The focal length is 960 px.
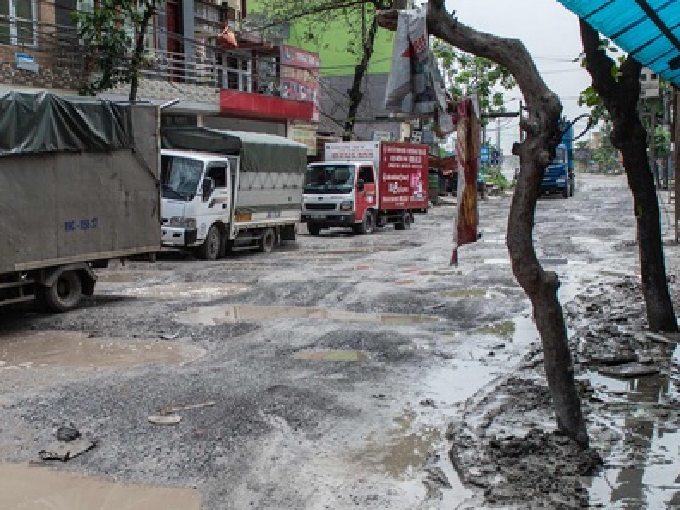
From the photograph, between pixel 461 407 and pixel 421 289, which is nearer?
pixel 461 407

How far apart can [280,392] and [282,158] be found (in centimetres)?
1611

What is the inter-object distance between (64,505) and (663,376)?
5.92 m

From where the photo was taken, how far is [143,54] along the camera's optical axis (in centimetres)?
2452

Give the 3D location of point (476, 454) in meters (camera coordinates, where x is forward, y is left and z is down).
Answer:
(6.68, -0.94, 1.38)

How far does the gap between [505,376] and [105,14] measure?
15.1 metres

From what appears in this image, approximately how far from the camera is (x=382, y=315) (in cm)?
1246

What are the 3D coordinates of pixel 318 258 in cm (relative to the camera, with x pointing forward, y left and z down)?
(2038, 47, 9)

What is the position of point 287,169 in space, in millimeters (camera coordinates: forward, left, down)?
(23872, 1319, -2091)

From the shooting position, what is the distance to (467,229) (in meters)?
8.11

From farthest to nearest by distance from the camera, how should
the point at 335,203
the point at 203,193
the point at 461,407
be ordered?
1. the point at 335,203
2. the point at 203,193
3. the point at 461,407

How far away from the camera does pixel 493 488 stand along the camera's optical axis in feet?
19.7

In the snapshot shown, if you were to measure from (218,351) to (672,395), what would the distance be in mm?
4261

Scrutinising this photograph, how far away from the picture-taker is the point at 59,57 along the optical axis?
22.5 metres

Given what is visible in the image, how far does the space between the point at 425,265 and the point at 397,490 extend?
1296cm

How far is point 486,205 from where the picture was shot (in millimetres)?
43784

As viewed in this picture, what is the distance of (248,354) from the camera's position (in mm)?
9530

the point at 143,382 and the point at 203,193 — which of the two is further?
the point at 203,193

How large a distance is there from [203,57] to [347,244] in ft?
30.5

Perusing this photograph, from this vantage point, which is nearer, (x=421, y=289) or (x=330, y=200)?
(x=421, y=289)

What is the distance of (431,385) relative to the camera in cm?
877

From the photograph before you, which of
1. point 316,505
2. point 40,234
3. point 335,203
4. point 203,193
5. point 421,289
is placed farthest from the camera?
point 335,203

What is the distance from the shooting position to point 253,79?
35.6 meters
